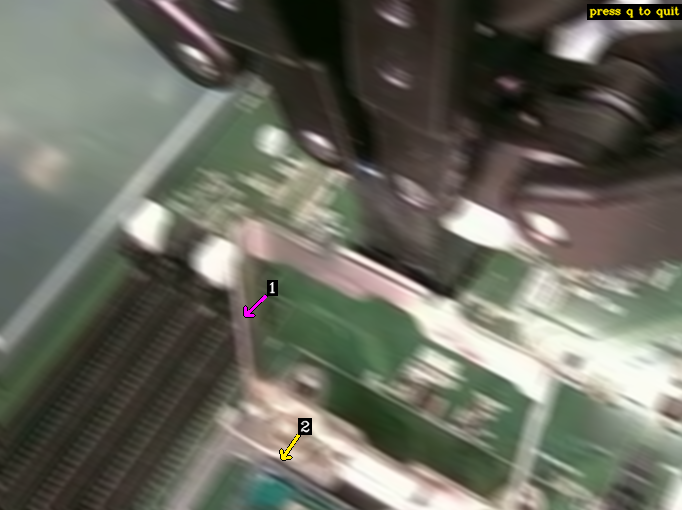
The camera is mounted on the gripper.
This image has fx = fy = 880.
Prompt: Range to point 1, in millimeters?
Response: ~203 millimeters.

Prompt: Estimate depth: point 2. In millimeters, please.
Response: ~194 millimeters.

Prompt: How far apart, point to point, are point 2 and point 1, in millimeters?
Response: ~32 millimeters.

